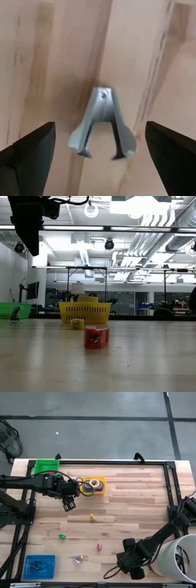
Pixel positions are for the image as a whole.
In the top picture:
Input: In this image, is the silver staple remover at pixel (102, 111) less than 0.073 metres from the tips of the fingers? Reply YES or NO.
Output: YES.
